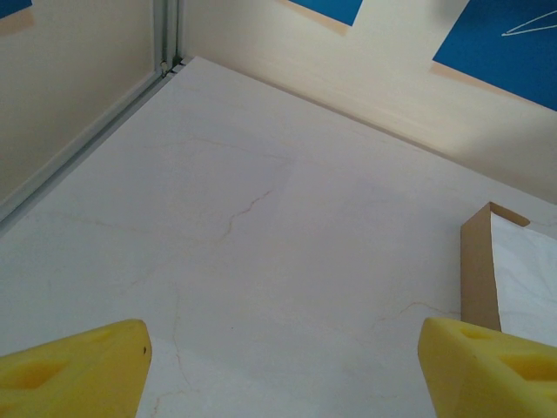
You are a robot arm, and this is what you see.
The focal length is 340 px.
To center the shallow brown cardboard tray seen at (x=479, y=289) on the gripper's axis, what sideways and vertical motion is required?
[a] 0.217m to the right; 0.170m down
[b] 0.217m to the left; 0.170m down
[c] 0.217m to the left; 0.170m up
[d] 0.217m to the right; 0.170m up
[a] 0.217m to the right; 0.170m down
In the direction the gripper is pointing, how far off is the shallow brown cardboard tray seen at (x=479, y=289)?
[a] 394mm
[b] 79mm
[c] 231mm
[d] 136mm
[c] 231mm
